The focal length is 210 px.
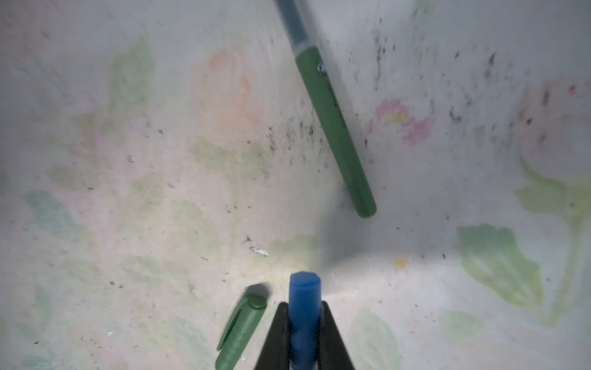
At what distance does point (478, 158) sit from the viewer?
0.10m

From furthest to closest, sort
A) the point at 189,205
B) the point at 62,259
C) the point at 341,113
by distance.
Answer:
the point at 62,259 > the point at 189,205 > the point at 341,113

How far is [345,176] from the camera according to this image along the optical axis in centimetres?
10.5

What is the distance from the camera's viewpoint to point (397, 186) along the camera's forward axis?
10.8 cm

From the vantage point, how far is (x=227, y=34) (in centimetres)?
11.0

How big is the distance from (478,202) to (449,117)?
0.138 feet

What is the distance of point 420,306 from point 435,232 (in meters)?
0.04

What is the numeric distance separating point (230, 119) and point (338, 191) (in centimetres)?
7.2

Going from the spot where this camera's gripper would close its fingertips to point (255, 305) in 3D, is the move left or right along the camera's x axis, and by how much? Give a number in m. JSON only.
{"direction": "left", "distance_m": 0.026}

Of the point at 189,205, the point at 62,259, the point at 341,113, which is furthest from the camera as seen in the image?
the point at 62,259

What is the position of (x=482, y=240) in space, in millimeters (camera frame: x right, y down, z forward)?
(92, 22, 106)

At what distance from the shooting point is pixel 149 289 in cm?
15.1

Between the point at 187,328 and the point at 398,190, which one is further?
the point at 187,328

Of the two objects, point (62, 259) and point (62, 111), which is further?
point (62, 259)

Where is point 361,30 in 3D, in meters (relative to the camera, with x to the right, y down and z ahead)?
(0.029, -0.072, 0.099)

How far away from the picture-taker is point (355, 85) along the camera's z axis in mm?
103

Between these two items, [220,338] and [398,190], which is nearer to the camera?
[398,190]

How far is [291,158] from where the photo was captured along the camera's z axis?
0.12m

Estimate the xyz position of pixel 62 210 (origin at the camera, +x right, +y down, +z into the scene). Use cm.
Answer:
(-17.5, 1.1, 15.2)

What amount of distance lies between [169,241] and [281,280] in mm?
80

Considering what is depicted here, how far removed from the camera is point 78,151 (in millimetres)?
141

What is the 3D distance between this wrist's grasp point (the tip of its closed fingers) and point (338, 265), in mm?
38

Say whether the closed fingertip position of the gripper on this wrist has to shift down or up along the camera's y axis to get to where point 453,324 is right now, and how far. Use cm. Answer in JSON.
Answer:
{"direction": "down", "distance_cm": 1.8}

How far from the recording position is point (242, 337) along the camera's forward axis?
5.09 inches

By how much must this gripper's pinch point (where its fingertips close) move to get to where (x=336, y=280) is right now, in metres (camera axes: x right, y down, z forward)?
(0.022, -0.003, 0.029)

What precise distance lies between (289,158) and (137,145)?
0.324ft

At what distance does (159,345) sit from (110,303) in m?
0.05
